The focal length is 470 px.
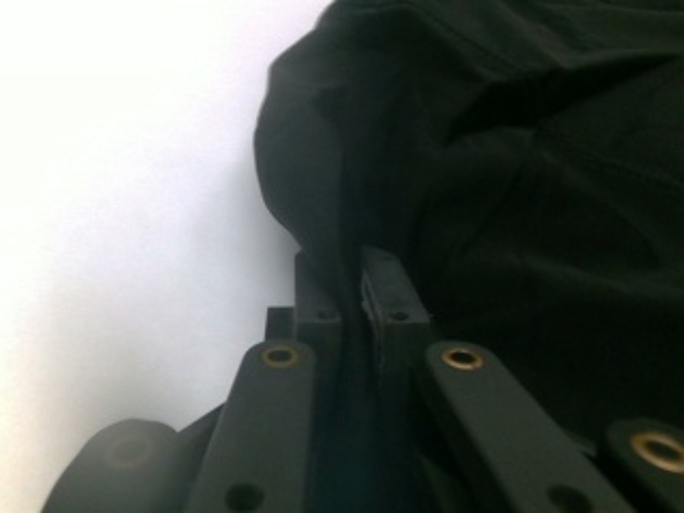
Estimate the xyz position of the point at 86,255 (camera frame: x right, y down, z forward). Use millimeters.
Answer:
(-75, 0, 131)

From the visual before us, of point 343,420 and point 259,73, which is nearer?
point 343,420

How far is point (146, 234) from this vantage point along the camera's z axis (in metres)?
0.135

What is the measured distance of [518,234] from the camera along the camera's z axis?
0.143 metres

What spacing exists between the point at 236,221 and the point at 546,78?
0.364ft

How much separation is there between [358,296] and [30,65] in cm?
17.0

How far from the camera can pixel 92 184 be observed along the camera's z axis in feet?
0.471

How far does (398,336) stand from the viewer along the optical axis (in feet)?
0.253

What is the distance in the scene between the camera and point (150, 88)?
0.167 meters

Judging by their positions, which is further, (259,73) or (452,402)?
(259,73)

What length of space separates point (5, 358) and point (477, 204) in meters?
0.137

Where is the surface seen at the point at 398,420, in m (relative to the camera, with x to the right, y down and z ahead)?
(0.009, 0.027, 0.077)

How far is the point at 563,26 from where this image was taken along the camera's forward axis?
19.6 centimetres

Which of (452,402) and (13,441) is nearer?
(452,402)

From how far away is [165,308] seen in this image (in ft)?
0.404

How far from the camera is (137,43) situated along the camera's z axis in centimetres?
17.9

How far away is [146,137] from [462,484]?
0.143m
